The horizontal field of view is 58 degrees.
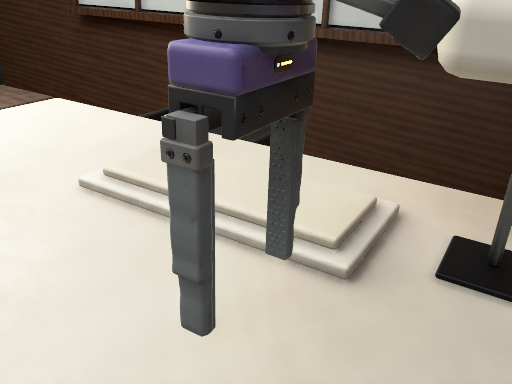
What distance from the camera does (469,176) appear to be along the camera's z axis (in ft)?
8.63

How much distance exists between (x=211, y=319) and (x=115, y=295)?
1.082ft

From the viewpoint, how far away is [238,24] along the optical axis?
0.650 ft

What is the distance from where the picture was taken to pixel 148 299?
538 mm

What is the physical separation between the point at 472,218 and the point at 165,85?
315.2 cm

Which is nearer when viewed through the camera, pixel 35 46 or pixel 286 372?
pixel 286 372

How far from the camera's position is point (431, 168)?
2728mm

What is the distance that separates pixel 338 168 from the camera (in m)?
0.93

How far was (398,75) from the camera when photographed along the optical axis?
104.19 inches

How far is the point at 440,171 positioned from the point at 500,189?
32.6 cm

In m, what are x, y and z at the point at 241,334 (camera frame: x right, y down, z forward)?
(-0.015, 0.150, 0.490)

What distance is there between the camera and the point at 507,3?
442 mm

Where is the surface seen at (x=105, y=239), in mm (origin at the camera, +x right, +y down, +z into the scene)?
(-212, 67, 656)

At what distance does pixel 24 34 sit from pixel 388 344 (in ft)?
15.47

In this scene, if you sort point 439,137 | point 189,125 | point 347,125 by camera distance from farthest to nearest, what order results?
point 347,125 > point 439,137 > point 189,125

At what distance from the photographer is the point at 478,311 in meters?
0.54

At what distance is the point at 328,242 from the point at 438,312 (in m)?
0.16

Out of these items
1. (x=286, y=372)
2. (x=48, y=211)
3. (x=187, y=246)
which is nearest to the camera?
(x=187, y=246)

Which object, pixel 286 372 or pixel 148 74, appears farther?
pixel 148 74

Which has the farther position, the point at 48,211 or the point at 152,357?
the point at 48,211

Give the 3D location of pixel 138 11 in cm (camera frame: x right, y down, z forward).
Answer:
(-85.1, -130.8, 337.2)

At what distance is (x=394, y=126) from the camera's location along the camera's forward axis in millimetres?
2759

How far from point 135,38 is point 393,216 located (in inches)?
130.68
